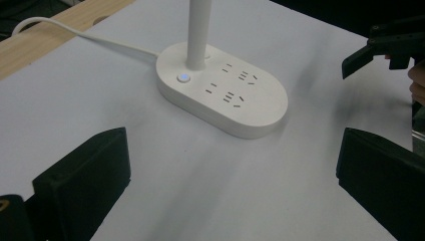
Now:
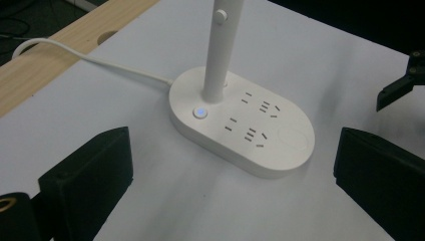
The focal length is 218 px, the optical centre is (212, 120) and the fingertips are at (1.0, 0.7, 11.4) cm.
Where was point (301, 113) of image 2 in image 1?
[276, 82]
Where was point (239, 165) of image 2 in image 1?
[217, 125]
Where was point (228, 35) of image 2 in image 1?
out of view
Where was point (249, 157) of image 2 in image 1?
[226, 115]
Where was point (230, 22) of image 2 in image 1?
out of view
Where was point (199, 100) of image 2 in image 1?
[183, 68]
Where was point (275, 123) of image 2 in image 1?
[252, 88]
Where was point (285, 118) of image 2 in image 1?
[261, 85]
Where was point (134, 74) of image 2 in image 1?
[125, 49]
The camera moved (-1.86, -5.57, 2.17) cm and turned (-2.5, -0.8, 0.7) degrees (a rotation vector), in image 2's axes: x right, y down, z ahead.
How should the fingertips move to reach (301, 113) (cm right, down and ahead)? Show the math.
Same point in image 1: (276, 82)
Lens distortion: small
Corrected for the turn = (276, 82) rotated by (2.5, 0.8, -0.7) degrees = (279, 71)
Disparity in y = 71 - 113 = -42 px
Pixels from centre = 71 - 120 = -49 px
Depth = (focal length · move down - pixels from centre · move ahead) / disparity = (218 · (-5.57) - (-49) · 2.17) / (-42) = (-1214.26 - (-106.33)) / (-42) = -1107.93 / (-42) = 26.4 cm
Right of the camera = (x - centre x) · depth / focal length = (301 - 212) · 26.4 / 218 = 10.8 cm
Down from the camera = (y - centre y) · depth / focal length = (113 - 120) · 26.4 / 218 = -0.8 cm
From the fingertips = (right, down, depth) - fingertips = (10.8, -0.8, 26.4) - (1.0, 0.7, 11.4) = (9.8, -1.5, 15.0) cm
Would closing now pinch that exact spot? no
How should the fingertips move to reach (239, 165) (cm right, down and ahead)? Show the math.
Same point in image 1: (217, 125)
Lens distortion: small
Corrected for the turn = (217, 125) rotated by (2.5, 0.8, -0.7) degrees = (220, 115)
Disparity in y = 115 - 165 = -50 px
Pixels from centre = 115 - 120 = -5 px
Depth = (focal length · move down - pixels from centre · move ahead) / disparity = (218 · (-5.57) - (-5) · 2.17) / (-50) = (-1214.26 - (-10.85)) / (-50) = -1203.41 / (-50) = 24.1 cm
Right of the camera = (x - centre x) · depth / focal length = (239 - 212) · 24.1 / 218 = 3.0 cm
Down from the camera = (y - centre y) · depth / focal length = (165 - 120) · 24.1 / 218 = 5.0 cm
From the fingertips = (right, down, depth) - fingertips = (3.0, 5.0, 24.1) - (1.0, 0.7, 11.4) = (2.0, 4.3, 12.7) cm
Would closing now pinch that exact spot? no
